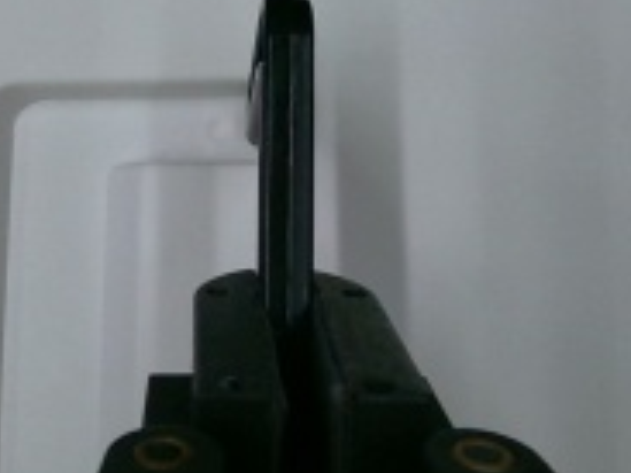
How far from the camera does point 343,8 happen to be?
0.446 ft

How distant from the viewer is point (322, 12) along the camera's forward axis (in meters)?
0.136

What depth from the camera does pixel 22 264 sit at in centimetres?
13.3

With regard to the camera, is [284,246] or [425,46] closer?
[284,246]

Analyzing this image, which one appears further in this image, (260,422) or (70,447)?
(70,447)

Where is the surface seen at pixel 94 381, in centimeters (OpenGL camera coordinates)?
(-4.0, -2.6, -13.1)

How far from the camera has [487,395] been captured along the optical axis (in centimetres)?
12.9

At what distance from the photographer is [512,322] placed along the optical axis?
0.429 ft

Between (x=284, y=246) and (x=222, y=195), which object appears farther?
(x=222, y=195)

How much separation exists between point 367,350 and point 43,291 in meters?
0.074

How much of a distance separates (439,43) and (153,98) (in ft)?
0.167

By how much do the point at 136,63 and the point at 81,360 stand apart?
55 millimetres

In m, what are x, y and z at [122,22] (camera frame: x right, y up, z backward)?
(-0.035, 0.039, -0.134)

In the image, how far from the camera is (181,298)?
0.131 m

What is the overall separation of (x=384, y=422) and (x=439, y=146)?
0.233 feet

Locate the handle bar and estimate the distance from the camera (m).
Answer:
(291, 174), 0.093 m

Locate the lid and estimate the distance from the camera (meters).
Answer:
(512, 208), 0.133 meters

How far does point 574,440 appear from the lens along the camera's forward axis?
0.127m

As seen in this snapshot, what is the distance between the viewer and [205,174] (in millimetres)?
133
